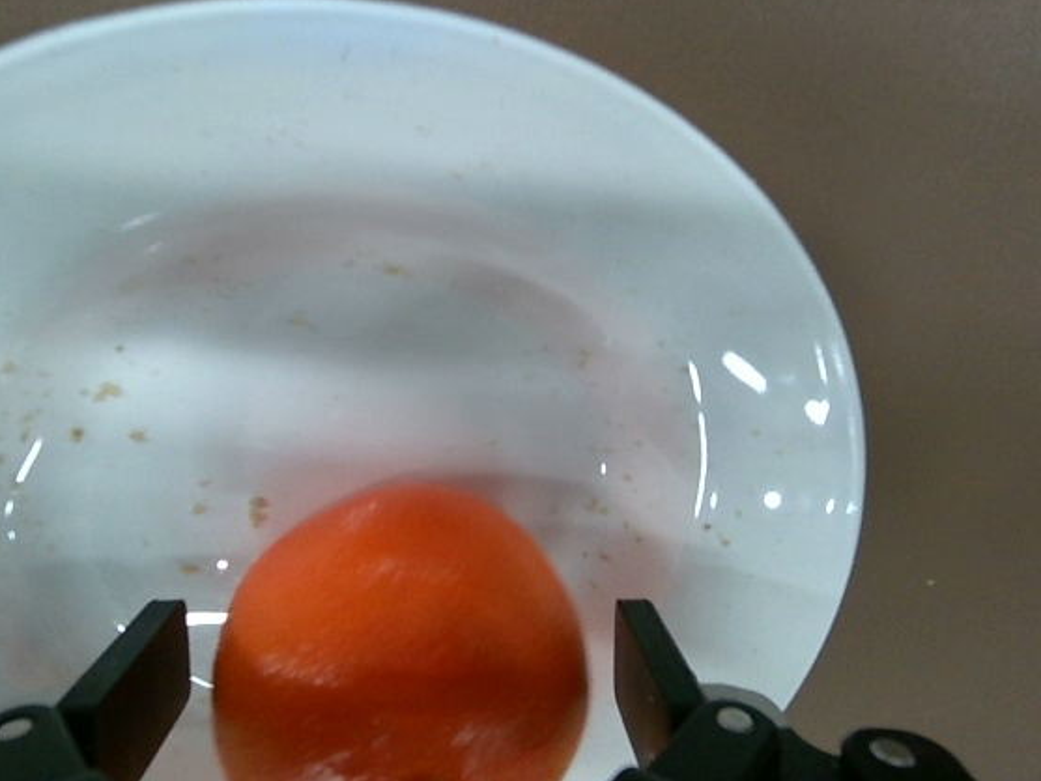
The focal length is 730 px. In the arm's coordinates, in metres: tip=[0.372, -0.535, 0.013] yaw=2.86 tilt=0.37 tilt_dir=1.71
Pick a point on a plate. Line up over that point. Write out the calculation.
Plate: pixel (204, 268)
Going straight down, the gripper lands at: (403, 616)
Gap right in the image ~ -0.034 m
Gap up in the image ~ 0.081 m
Image right, in the arm's axes = (cos(yaw), sin(yaw)) = (cos(2.86), sin(2.86)) = (-0.961, 0.278)
Image up, in the arm's axes = (-sin(yaw), cos(yaw)) = (-0.278, -0.961)
Move = gap right * image right + gap up * image up = -0.034 * (-0.961, 0.278) + 0.081 * (-0.278, -0.961) = (0.010, -0.087) m
Target = tip + move = (0.372, -0.535) + (0.010, -0.087) = (0.382, -0.622) m
Length of the move = sqrt(0.010**2 + (-0.087)**2) = 0.088 m
Already lined up (within 0.02 m)? 0.088 >= 0.02, so no
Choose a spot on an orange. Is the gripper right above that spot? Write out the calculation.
Orange: pixel (402, 647)
Going straight down, the gripper lands at: (403, 616)
Gap right in the image ~ -0.002 m
Gap up in the image ~ 0.019 m, after correcting for the viewing angle (in raw pixels, the point is below the landing spot)
Image right, in the arm's axes = (cos(yaw), sin(yaw)) = (cos(2.86), sin(2.86)) = (-0.961, 0.278)
Image up, in the arm's axes = (-sin(yaw), cos(yaw)) = (-0.278, -0.961)
Move = gap right * image right + gap up * image up = -0.002 * (-0.961, 0.278) + 0.019 * (-0.278, -0.961) = (-0.003, -0.019) m
Target = tip + move = (0.372, -0.535) + (-0.003, -0.019) = (0.369, -0.554) m
Length of the move = sqrt((-0.003)**2 + (-0.019)**2) = 0.019 m
Lined up (within 0.02 m)? 0.019 < 0.02, so yes
